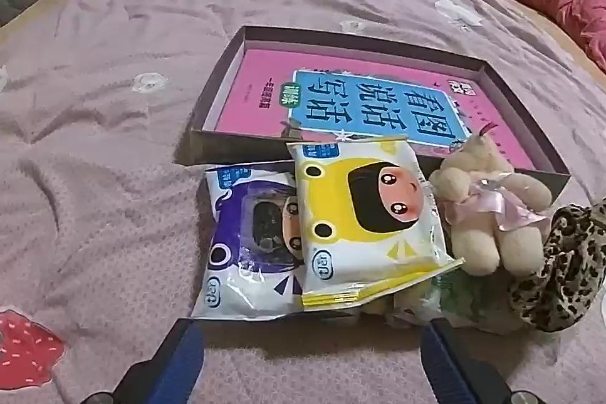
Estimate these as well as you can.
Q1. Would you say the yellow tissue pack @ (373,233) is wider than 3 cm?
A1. yep

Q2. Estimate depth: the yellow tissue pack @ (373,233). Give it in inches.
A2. 7.3 in

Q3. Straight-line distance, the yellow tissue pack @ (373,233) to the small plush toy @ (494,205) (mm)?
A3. 65 mm

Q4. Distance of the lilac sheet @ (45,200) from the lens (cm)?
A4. 21.9 cm

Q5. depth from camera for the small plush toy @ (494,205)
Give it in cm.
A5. 18.1 cm

